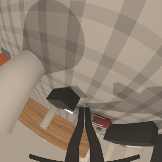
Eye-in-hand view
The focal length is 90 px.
Operator: ok so the cup located at (9, 91) and the cylinder located at (48, 117), which one is further away from the camera in this shot
Robot: The cylinder.
Operator: how far away is the block located at (63, 98) from the camera in this shot
A rough figure will do.
Robot: 10 cm.
Operator: How far back from the lens is the spot at pixel (81, 101)? A rough figure will do.
Robot: 13 cm.
Operator: distance from camera to the battery located at (95, 118)? A rough figure will do.
Robot: 13 cm.
